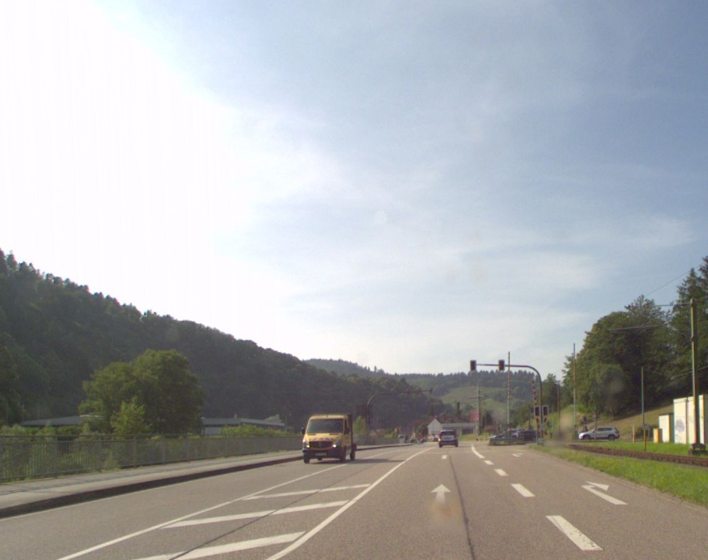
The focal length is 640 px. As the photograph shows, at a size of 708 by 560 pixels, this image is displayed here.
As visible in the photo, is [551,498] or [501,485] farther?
[501,485]

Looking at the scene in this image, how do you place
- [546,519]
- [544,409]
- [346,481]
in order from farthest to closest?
[544,409], [346,481], [546,519]

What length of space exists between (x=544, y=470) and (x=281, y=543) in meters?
13.6

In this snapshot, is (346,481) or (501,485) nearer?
(501,485)

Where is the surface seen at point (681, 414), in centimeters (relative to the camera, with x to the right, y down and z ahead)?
(2107, 819, 3839)

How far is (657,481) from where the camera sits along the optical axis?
41.0ft

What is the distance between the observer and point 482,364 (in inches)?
1779

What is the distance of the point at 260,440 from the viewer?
3807cm

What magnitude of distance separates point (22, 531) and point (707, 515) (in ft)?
34.4

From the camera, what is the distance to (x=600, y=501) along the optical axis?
11.2m

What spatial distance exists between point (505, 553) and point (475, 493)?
21.4 ft

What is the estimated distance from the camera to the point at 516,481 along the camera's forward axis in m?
15.9

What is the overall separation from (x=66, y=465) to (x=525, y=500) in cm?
1395

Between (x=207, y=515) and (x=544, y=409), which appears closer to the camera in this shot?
(x=207, y=515)

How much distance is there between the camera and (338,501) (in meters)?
12.6

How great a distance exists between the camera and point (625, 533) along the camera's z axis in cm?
772

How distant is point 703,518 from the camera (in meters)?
8.74

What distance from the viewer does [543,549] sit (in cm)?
708

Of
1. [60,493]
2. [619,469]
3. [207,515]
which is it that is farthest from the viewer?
[619,469]

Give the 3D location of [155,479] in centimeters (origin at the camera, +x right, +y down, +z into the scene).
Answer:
(-541, 546, 1788)

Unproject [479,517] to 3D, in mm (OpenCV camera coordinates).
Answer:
(2048, 3761, 9813)

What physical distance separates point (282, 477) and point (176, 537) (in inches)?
459

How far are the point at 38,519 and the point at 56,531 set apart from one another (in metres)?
1.86
